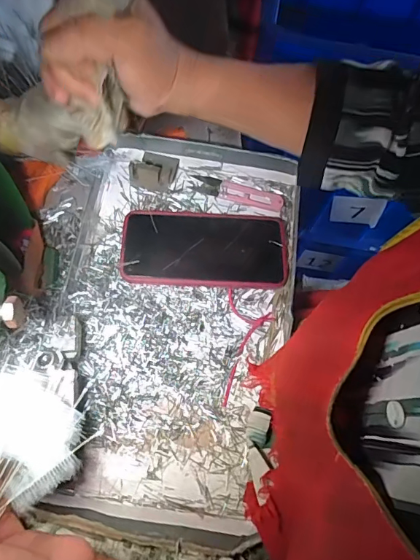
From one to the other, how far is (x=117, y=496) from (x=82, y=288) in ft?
0.586

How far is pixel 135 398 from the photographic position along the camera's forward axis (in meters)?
0.376

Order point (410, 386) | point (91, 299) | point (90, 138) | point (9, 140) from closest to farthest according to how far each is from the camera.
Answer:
point (410, 386), point (90, 138), point (9, 140), point (91, 299)

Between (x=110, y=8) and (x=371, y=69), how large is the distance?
0.198 m

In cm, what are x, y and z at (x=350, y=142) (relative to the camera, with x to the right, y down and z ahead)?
(10.6, -10.4, 32.6)

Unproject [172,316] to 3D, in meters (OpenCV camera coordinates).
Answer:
(-0.035, 0.035, 0.407)

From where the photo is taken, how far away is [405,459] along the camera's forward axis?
201 mm

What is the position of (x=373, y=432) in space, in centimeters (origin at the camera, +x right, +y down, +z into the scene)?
(8.7, 8.0, 22.9)

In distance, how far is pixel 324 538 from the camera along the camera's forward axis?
22.9cm

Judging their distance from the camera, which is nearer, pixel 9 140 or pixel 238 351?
pixel 9 140

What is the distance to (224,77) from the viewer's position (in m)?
0.302

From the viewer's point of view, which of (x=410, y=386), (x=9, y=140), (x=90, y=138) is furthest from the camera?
(x=9, y=140)

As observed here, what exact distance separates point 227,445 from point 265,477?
0.248 ft

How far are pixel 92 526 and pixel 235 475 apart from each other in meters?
0.118

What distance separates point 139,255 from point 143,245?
1.2 centimetres

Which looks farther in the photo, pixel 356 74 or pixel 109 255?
pixel 109 255

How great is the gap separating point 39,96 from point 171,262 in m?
0.177

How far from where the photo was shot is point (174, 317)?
40.7 cm

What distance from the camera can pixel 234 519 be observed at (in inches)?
13.71

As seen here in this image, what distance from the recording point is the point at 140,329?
15.49 inches

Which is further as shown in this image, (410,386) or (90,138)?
(90,138)

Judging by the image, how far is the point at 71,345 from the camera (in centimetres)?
32.8

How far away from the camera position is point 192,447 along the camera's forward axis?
1.207ft
